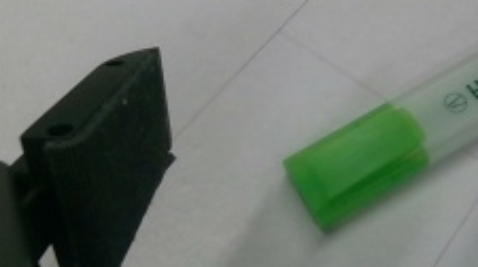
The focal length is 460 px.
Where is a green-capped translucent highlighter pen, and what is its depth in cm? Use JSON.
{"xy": [372, 155], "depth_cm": 14.0}
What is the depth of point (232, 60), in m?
0.174
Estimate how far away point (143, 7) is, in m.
0.188
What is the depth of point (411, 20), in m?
0.176
